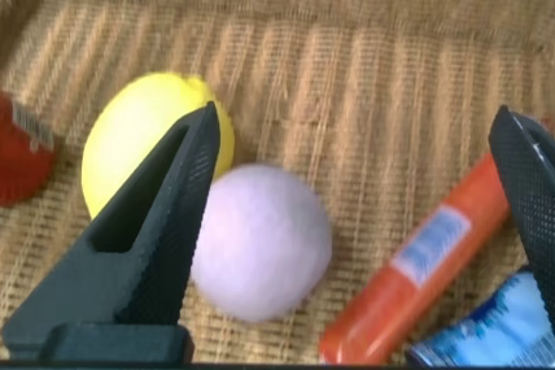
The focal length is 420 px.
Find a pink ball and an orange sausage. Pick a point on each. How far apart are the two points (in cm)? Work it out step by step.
Pink ball: pixel (261, 243), depth ≈ 17.0 cm
Orange sausage: pixel (431, 248), depth ≈ 19.6 cm
Gap across the image ≈ 7.6 cm
Depth gap = 19.6 - 17.0 = 2.6 cm
Total distance = √(gap across the image² + depth gap²) = √(7.6² + 2.6²) = 8.0 cm
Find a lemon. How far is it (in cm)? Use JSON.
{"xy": [139, 126], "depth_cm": 18.7}
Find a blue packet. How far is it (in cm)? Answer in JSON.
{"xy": [495, 326], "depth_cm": 16.8}
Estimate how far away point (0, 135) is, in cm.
20.4
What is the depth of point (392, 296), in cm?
18.6
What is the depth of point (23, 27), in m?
0.283
